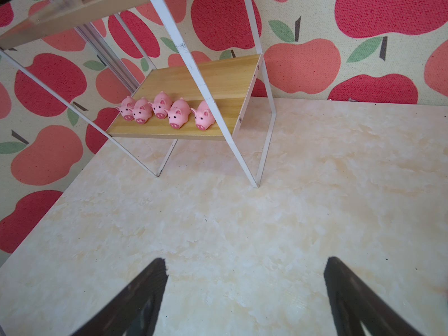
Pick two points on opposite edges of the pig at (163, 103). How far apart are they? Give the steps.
True size ≈ 4.0 cm
Edge pixels: (153, 112), (170, 98)
Size in pixels = √((170 - 153)² + (112 - 98)²) = 22 px
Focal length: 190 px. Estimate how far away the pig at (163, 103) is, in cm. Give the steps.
Depth = focal length · true size / size in pixels = 190 · 4.0 / 22 = 34.5 cm
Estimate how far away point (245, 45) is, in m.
0.478
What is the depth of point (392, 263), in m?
0.277
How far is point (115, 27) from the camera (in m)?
0.591
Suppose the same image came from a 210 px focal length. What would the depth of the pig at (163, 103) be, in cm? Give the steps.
Depth = focal length · true size / size in pixels = 210 · 4.0 / 22 = 38.2 cm
